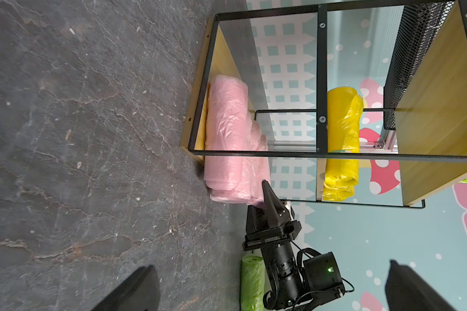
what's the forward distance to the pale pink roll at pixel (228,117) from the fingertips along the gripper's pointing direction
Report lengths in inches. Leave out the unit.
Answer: 10.1
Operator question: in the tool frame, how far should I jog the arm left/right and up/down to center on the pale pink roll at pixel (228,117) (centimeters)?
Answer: 5.4 left; 4.4 down
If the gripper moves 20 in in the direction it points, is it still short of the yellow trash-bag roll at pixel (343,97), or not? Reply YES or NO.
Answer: NO.
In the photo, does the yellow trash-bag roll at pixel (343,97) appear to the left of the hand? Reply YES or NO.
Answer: NO.
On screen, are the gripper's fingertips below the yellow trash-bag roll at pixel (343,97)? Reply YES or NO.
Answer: YES.
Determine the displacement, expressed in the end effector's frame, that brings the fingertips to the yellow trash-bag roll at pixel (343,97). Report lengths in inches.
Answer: 4.3 right; 1.2 down; 11.6 forward
